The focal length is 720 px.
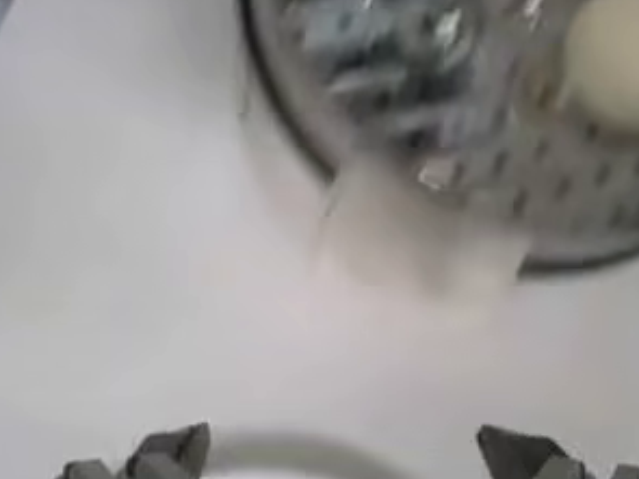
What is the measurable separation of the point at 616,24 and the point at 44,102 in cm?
35.3

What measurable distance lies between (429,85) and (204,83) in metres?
0.195

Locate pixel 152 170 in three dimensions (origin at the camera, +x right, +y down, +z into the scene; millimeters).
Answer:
(-112, -46, 483)

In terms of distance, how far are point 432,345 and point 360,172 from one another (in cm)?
22.6

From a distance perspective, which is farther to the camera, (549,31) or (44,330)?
(44,330)

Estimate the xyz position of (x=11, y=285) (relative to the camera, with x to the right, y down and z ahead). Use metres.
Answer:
(-0.194, 0.029, 0.449)

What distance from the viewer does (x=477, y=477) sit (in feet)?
1.536

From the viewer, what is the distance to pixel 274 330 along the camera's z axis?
46.9 centimetres

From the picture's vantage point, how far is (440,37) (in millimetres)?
373

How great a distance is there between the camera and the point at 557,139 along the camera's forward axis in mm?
371

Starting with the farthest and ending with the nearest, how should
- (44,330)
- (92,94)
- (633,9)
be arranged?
(92,94) > (44,330) > (633,9)

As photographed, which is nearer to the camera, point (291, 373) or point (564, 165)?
point (564, 165)

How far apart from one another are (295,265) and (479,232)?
211 millimetres

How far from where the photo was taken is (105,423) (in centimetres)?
43.8

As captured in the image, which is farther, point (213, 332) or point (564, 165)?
point (213, 332)

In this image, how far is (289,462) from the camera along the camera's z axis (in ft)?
1.472

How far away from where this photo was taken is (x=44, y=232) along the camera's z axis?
0.460m

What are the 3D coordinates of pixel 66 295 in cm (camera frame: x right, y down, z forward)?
(-16.1, 3.6, 45.3)

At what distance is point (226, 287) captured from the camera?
471mm

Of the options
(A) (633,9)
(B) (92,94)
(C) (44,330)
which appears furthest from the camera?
(B) (92,94)

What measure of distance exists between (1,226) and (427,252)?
29.7cm

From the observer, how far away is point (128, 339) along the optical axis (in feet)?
1.485

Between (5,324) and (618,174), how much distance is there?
1.203 ft
